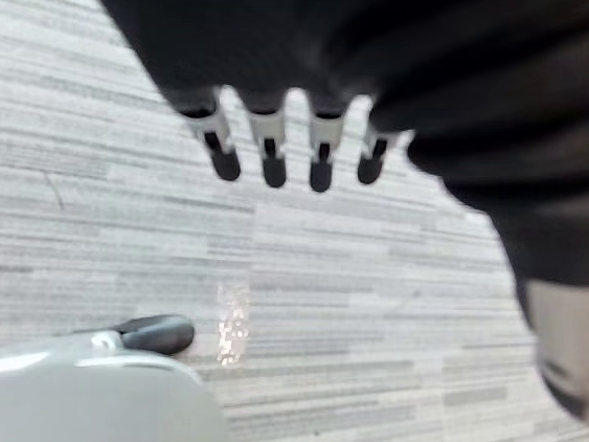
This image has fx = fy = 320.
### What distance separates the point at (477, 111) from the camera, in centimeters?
It's about 9.9 cm away.

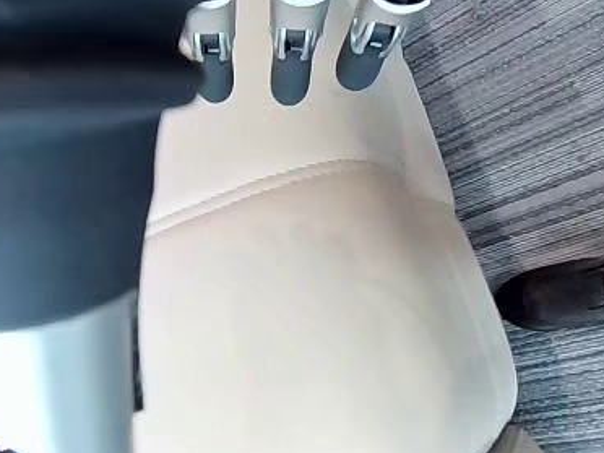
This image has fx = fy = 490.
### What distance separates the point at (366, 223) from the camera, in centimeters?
It's about 26.8 cm away.

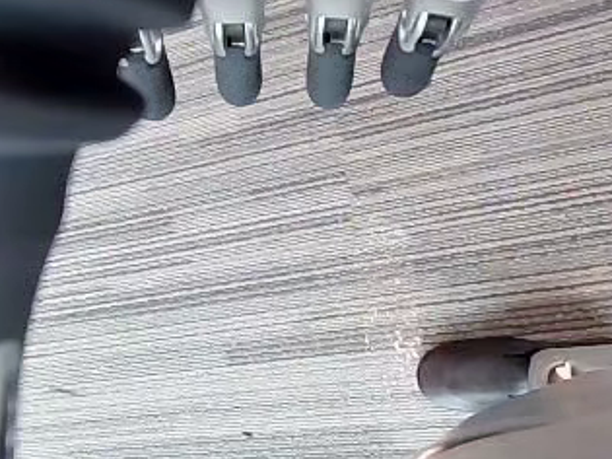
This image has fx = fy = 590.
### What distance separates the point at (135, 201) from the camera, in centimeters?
It's about 68.6 cm away.

